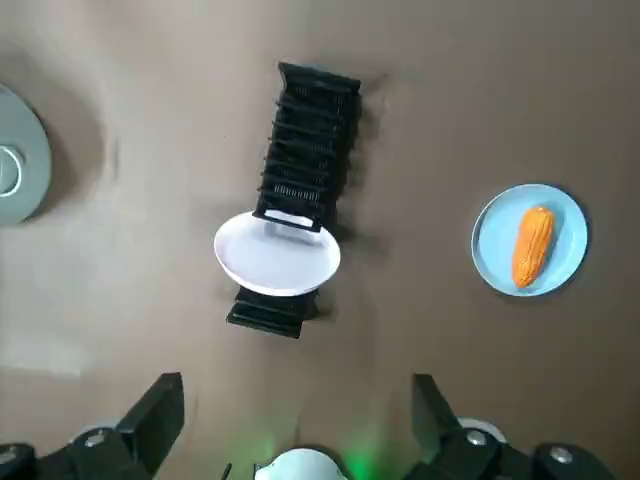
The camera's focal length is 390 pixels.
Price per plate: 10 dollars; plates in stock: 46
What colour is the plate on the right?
The plate on the right is light blue.
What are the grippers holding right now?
The grippers aren't holding anything.
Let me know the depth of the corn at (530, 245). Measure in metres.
about 0.605 meters
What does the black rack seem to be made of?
Plastic, by the look of it.
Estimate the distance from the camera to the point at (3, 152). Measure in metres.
about 0.539 meters
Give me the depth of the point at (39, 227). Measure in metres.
about 0.678 meters
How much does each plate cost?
10 dollars
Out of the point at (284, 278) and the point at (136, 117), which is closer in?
the point at (284, 278)
